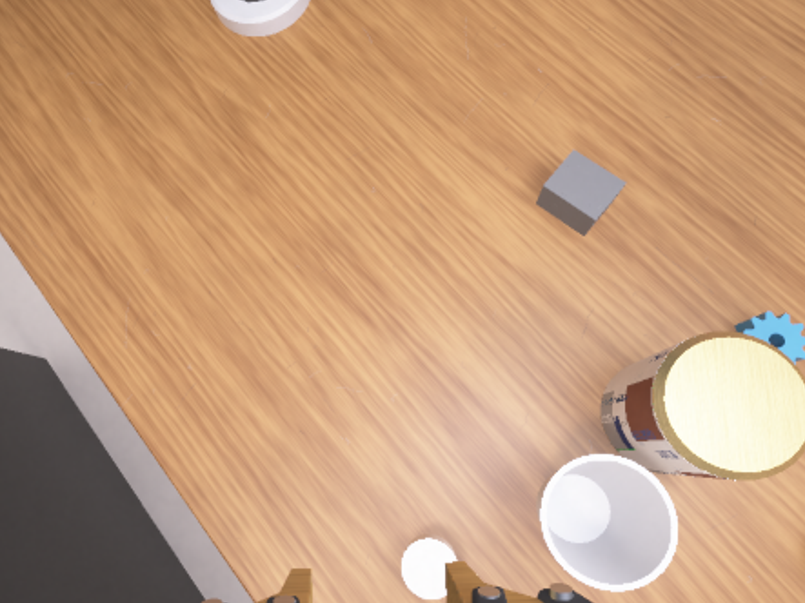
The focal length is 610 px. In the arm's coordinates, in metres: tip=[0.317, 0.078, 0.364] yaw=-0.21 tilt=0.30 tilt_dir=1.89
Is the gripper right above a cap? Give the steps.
Cap: at (427, 565)
Spot straight below the gripper: (413, 501)
Offset right in the image ≈ 0.008 m
Offset up in the image ≈ -0.037 m
Image right, in the arm's axes = (cos(yaw), sin(yaw)) = (cos(-0.21), sin(-0.21)) = (0.978, -0.208)
Image up, in the arm's axes = (-sin(yaw), cos(yaw)) = (0.208, 0.978)
Move = offset right × image right + offset up × image up = 0.008 × (0.978, -0.208) + (-0.037) × (0.208, 0.978) = (0.000, -0.038) m
Target = tip + move = (0.317, 0.078) + (0.000, -0.038) = (0.317, 0.040) m
Distance to move = √(0.000² + (-0.038)²) = 0.038 m
Lined up (within 0.02 m)? 0.038 ≥ 0.02, so no
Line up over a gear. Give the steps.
Gear: at (776, 333)
Spot straight below the gripper: (413, 501)
Offset right in the image ≈ 0.237 m
Offset up in the image ≈ 0.096 m
Image right, in the arm's axes = (cos(yaw), sin(yaw)) = (cos(-0.21), sin(-0.21)) = (0.978, -0.208)
Image up, in the arm's axes = (-sin(yaw), cos(yaw)) = (0.208, 0.978)
Move = offset right × image right + offset up × image up = 0.237 × (0.978, -0.208) + 0.096 × (0.208, 0.978) = (0.252, 0.045) m
Target = tip + move = (0.317, 0.078) + (0.252, 0.045) = (0.569, 0.123) m
Distance to move = √(0.252² + 0.045²) = 0.256 m
Lined up before the move (within 0.02 m)? 0.256 ≥ 0.02, so no
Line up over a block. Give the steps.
Block: at (578, 193)
Spot straight below the gripper: (413, 501)
Offset right in the image ≈ 0.129 m
Offset up in the image ≈ 0.199 m
Image right, in the arm's axes = (cos(yaw), sin(yaw)) = (cos(-0.21), sin(-0.21)) = (0.978, -0.208)
Image up, in the arm's axes = (-sin(yaw), cos(yaw)) = (0.208, 0.978)
Move = offset right × image right + offset up × image up = 0.129 × (0.978, -0.208) + 0.199 × (0.208, 0.978) = (0.168, 0.168) m
Target = tip + move = (0.317, 0.078) + (0.168, 0.168) = (0.485, 0.246) m
Distance to move = √(0.168² + 0.168²) = 0.238 m
Lined up before the move (within 0.02 m)? 0.238 ≥ 0.02, so no
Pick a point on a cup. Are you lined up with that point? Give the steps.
Cup: at (607, 522)
Spot straight below the gripper: (413, 501)
Offset right in the image ≈ 0.124 m
Offset up in the image ≈ -0.016 m
Image right, in the arm's axes = (cos(yaw), sin(yaw)) = (cos(-0.21), sin(-0.21)) = (0.978, -0.208)
Image up, in the arm's axes = (-sin(yaw), cos(yaw)) = (0.208, 0.978)
Move = offset right × image right + offset up × image up = 0.124 × (0.978, -0.208) + (-0.016) × (0.208, 0.978) = (0.118, -0.041) m
Target = tip + move = (0.317, 0.078) + (0.118, -0.041) = (0.435, 0.037) m
Distance to move = √(0.118² + (-0.041)²) = 0.125 m
Lined up (within 0.02 m)? 0.125 ≥ 0.02, so no
